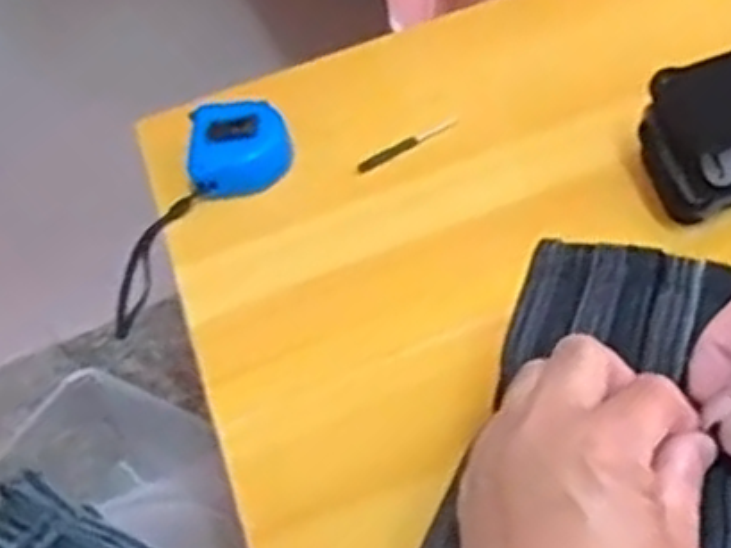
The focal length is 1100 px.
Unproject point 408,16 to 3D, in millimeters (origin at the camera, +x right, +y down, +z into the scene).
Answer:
(46, -262, 1112)

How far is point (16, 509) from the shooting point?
1.084 meters

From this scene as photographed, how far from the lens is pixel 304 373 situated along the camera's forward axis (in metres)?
0.668

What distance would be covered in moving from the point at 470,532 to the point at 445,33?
504mm

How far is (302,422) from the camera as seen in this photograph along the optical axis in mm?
645

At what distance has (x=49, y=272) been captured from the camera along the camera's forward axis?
8.582 ft

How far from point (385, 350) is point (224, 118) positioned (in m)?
0.217

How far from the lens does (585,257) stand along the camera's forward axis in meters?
0.523

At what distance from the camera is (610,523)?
0.372 meters

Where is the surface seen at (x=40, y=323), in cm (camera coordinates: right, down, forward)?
(-69.8, 10.4, 259.3)

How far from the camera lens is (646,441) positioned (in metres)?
0.385

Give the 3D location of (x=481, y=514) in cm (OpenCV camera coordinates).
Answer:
(4.4, 8.7, 40.5)

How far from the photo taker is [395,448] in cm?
63.3

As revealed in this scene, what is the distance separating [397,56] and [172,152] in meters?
0.175

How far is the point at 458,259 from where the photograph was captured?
0.718 metres

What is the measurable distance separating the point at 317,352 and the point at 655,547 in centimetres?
33.2
